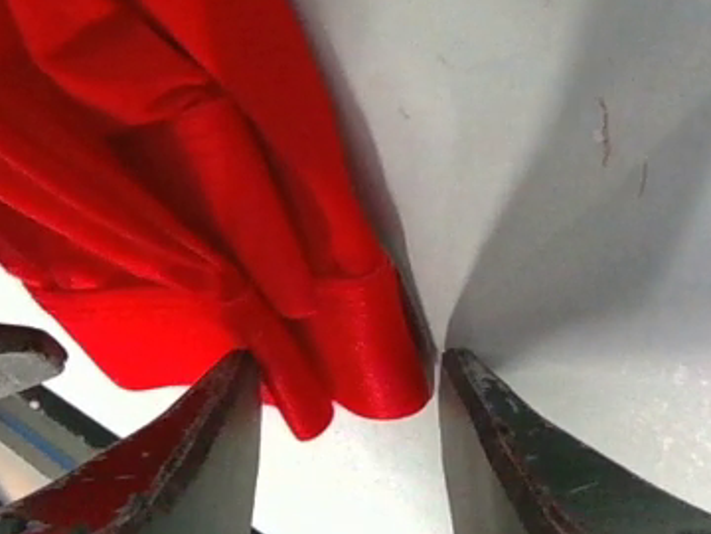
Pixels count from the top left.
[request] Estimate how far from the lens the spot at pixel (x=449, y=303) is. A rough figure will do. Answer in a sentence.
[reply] The spot at pixel (x=449, y=303) sits about 14 cm away.
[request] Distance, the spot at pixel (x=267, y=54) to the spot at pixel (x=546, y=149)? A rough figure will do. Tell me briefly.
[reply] Just about 4 cm.
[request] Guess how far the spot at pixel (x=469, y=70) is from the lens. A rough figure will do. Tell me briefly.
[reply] Maybe 10 cm.
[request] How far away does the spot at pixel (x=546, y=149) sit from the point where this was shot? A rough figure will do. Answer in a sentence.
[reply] Its depth is about 10 cm.
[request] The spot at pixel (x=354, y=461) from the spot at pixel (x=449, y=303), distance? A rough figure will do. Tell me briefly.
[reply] 9 cm or so.
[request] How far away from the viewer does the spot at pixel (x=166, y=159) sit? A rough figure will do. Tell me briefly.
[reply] 12 cm from the camera.
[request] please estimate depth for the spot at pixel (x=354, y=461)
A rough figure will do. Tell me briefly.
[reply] About 21 cm.
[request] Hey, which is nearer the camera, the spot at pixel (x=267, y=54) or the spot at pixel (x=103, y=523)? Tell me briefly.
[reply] Going with the spot at pixel (x=103, y=523).
